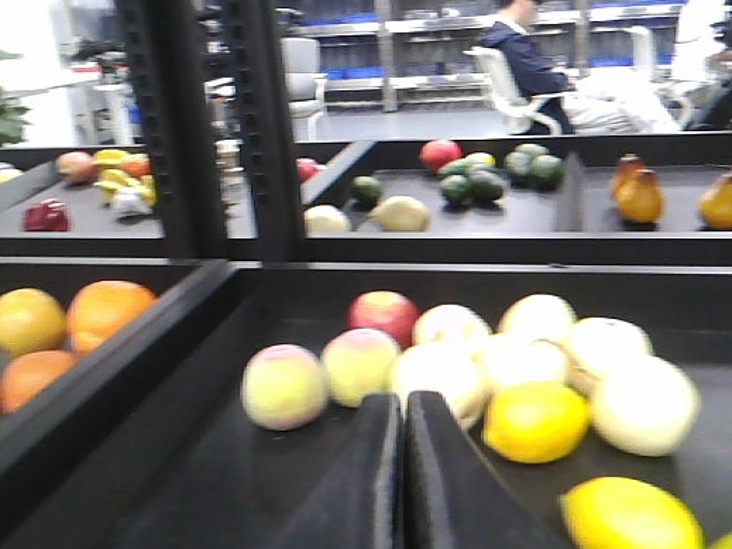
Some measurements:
Q1. Estimate the peaches at (285, 384)'s real width, not how big it looks in the image. [millimeters] Format: JSON
A1. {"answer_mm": 78}

Q2. What's the distance from my viewpoint to the peaches at (285, 384)? [millimeters] Format: JSON
A2. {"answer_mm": 626}

